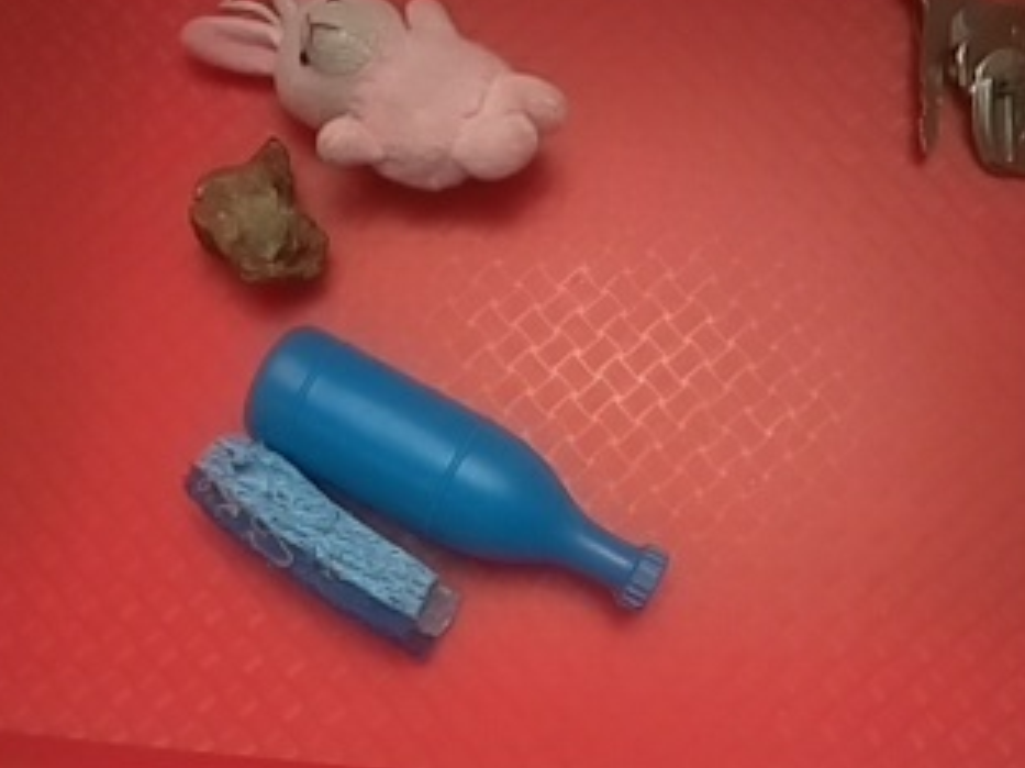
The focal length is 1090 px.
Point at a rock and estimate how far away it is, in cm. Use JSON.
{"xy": [258, 212], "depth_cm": 27.3}
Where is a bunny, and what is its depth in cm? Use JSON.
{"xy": [380, 77], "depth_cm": 27.1}
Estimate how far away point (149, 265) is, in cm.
29.6
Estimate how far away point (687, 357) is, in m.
0.290
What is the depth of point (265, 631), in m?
0.284
